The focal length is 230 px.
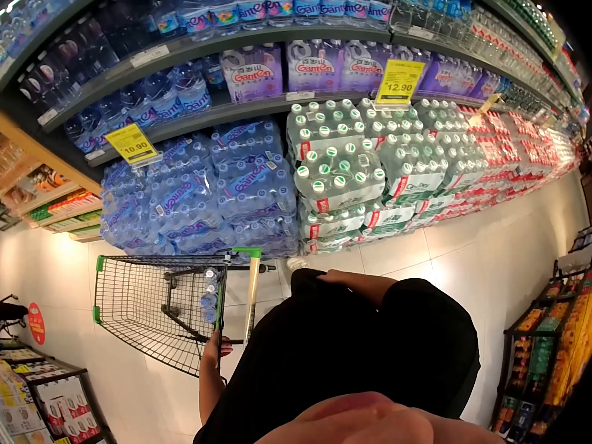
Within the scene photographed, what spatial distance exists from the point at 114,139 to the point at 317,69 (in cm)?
76.4

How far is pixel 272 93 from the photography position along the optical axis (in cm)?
69.7

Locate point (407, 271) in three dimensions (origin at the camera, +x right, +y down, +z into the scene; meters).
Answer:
(0.886, 0.382, 1.608)

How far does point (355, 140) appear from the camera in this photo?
28.43 inches

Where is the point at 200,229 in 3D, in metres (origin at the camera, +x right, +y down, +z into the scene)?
(-0.367, 0.032, 0.821)

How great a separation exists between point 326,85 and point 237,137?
1.286 ft

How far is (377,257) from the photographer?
63.89 inches

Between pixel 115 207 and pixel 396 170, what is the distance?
1.114m

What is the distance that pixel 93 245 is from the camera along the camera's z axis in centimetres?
161.0

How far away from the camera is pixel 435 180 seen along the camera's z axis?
71.7cm

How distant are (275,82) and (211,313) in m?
0.961

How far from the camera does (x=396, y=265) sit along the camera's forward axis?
1.659 metres

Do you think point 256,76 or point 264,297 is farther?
point 264,297

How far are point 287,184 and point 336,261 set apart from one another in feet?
3.190

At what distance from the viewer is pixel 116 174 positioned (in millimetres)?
758

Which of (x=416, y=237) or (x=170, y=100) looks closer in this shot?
(x=170, y=100)

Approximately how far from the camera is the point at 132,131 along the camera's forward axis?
59.8cm

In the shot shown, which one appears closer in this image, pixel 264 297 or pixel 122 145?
pixel 122 145

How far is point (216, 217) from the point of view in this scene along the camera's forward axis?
0.795 metres

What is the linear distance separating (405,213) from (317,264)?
2.612ft

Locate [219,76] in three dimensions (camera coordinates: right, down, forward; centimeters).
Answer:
(-27.2, -55.2, 69.2)
